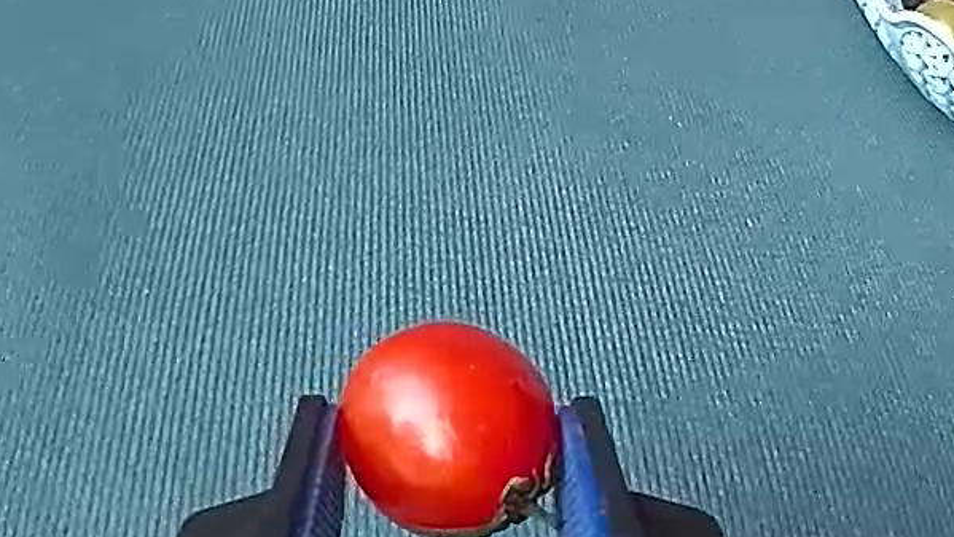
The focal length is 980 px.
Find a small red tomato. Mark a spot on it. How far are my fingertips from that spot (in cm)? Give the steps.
Where the fingertips would meet: at (440, 441), depth ≈ 13.1 cm
Small red tomato: at (448, 431), depth ≈ 11.2 cm
Forward = object depth - fingertip depth = 11.2 - 13.1 = -1.9 cm
Right of the fingertips ≈ 0.1 cm
Down from the fingertips ≈ -0.6 cm
Total distance = √(forward² + right² + down²) = √((-1.9)² + 0.1² + (-0.6)²) = 2.0 cm
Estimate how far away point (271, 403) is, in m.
0.225
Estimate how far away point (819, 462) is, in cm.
21.9
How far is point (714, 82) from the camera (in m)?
0.336
